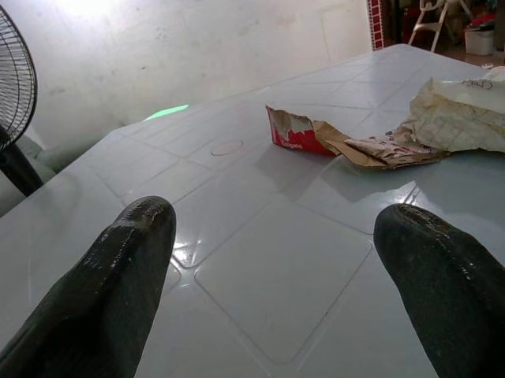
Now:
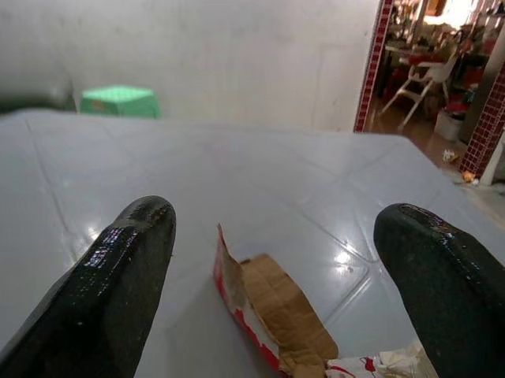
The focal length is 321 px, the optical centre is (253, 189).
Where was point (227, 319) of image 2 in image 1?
[285, 150]
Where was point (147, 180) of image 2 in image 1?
[213, 127]
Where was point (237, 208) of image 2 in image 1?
hidden
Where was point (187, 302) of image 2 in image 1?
[260, 153]
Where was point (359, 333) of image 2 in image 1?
[366, 131]
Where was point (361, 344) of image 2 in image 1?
[367, 133]
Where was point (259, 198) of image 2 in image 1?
[291, 108]
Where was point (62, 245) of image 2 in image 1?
[178, 161]
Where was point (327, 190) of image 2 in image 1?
[339, 90]
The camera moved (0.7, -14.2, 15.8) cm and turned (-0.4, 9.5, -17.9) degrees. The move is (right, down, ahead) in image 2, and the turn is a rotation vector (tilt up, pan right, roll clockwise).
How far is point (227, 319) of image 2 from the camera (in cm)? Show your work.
Same point in image 1: (285, 150)
Lens distortion: small
Without the rotation = (285, 150) rotated by (0.4, -9.5, 17.9) degrees = (243, 151)
Parallax in y = 151 − 319 = -168 px
Pixels from centre = 151 − 189 = -38 px
Depth = (focal length × move down − pixels from centre × move ahead) / parallax = (321 × (-14.2) − (-38) × 15.8) / (-168) = (-4558.2 − (-600.4)) / (-168) = -3957.8 / (-168) = 23.6 cm
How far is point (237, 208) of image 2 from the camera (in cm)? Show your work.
Same point in image 1: hidden, so can't triangulate
Estimated depth ≈ 37.2 cm
